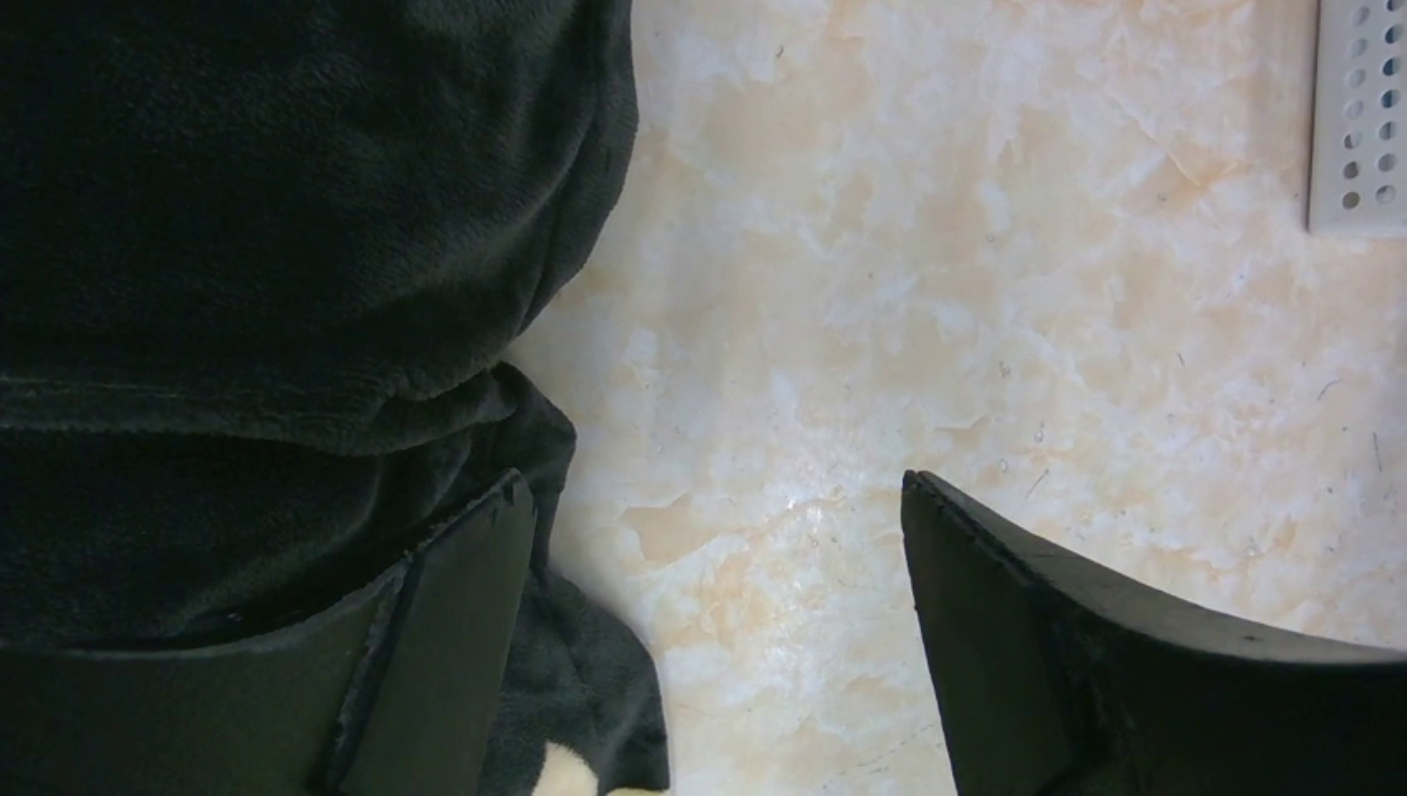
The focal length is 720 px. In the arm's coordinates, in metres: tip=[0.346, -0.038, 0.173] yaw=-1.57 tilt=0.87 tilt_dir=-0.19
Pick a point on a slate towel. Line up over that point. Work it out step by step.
Slate towel: pixel (314, 174)
Spot straight below the gripper: (635, 435)
Gap right in the image ≈ -0.073 m
Gap up in the image ≈ 0.058 m
Image right, in the arm's axes = (cos(yaw), sin(yaw)) = (cos(-1.57), sin(-1.57)) = (0.001, -1.000)
Image up, in the arm's axes = (-sin(yaw), cos(yaw)) = (1.000, 0.001)
Move = gap right · image right + gap up · image up = -0.073 · (0.001, -1.000) + 0.058 · (1.000, 0.001) = (0.058, 0.073) m
New position = tip + move = (0.346, -0.038) + (0.058, 0.073) = (0.404, 0.035) m
Length of the move = √(0.058² + 0.073²) = 0.093 m
Lined up already (within 0.02 m)? 0.093 ≥ 0.02, so no
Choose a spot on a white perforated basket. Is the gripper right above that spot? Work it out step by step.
White perforated basket: pixel (1361, 92)
Spot straight below the gripper: (635, 435)
Gap right in the image ≈ 0.353 m
Gap up in the image ≈ 0.164 m
Image right, in the arm's axes = (cos(yaw), sin(yaw)) = (cos(-1.57), sin(-1.57)) = (0.001, -1.000)
Image up, in the arm's axes = (-sin(yaw), cos(yaw)) = (1.000, 0.001)
Move = gap right · image right + gap up · image up = 0.353 · (0.001, -1.000) + 0.164 · (1.000, 0.001) = (0.164, -0.353) m
New position = tip + move = (0.346, -0.038) + (0.164, -0.353) = (0.510, -0.391) m
Length of the move = √(0.164² + (-0.353)²) = 0.389 m
Lined up (within 0.02 m)? 0.389 ≥ 0.02, so no
